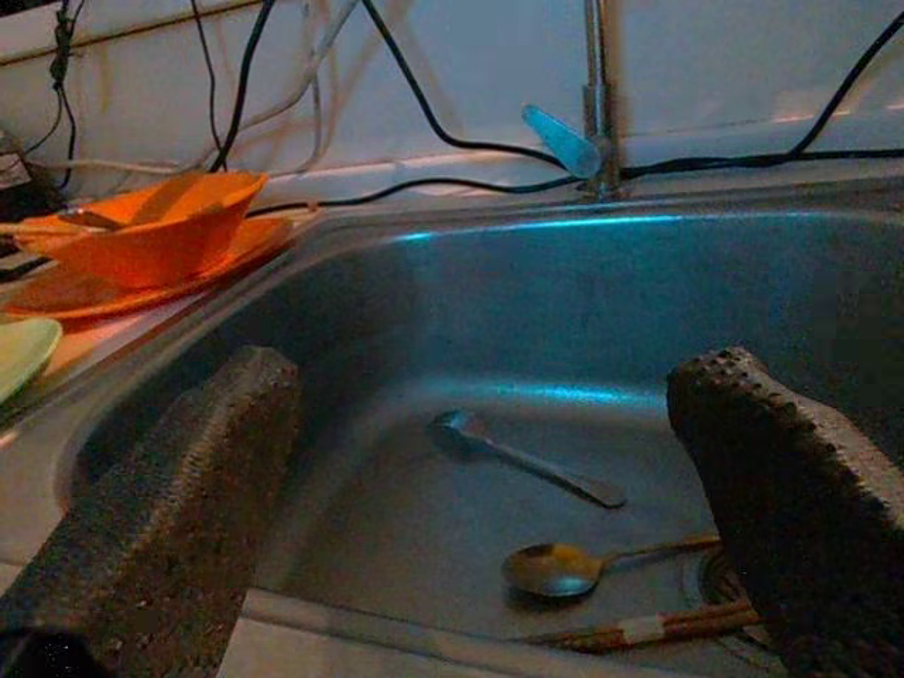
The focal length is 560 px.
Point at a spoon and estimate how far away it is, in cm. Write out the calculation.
Pixel: (459, 427)
Edges: (434, 420), (623, 492)
Apparent size = sqrt((623 - 434)^2 + (492 - 420)^2) = 202 px
Actual size ≈ 17.7 cm
Depth = focal length * actual size / apparent size = 560 * 17.7 / 202 = 49.1 cm
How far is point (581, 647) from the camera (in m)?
0.327
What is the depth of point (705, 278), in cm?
43.3
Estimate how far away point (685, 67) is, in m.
0.460
